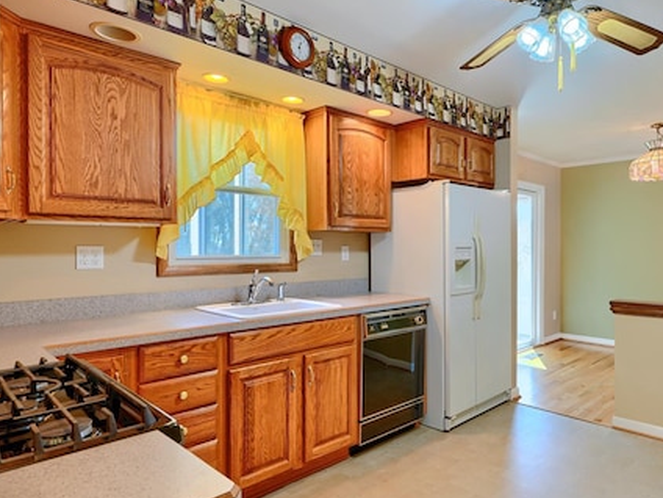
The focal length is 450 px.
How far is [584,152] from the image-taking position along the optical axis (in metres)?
4.97

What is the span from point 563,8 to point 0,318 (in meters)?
2.66

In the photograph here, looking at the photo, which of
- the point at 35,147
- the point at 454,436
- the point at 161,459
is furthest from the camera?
the point at 454,436

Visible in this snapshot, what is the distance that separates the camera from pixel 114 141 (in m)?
2.08

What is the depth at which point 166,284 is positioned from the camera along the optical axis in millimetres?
2579

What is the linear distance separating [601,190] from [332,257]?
12.9 ft

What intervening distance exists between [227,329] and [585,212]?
497 cm

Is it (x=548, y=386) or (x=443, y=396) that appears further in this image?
(x=548, y=386)

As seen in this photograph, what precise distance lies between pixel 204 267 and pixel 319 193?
821 millimetres

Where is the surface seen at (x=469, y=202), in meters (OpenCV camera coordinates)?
(0.99, -0.33, 3.09)

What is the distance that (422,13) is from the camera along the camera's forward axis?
212cm

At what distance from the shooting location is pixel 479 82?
2.99 metres

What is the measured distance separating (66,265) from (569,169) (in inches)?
217

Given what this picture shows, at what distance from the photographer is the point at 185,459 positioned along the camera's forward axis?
849mm

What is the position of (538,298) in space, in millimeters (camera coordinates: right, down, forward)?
(2573, 610, 5325)

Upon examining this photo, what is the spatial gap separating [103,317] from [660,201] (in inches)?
214

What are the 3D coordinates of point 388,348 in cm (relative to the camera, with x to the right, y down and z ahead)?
(37, 63, 285)

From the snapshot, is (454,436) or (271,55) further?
(454,436)

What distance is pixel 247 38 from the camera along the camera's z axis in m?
2.17

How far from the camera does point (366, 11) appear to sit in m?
2.16

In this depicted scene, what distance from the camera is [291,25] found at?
232 cm

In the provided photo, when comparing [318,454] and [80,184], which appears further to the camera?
[318,454]

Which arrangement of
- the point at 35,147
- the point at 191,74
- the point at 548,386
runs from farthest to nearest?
the point at 548,386 → the point at 191,74 → the point at 35,147
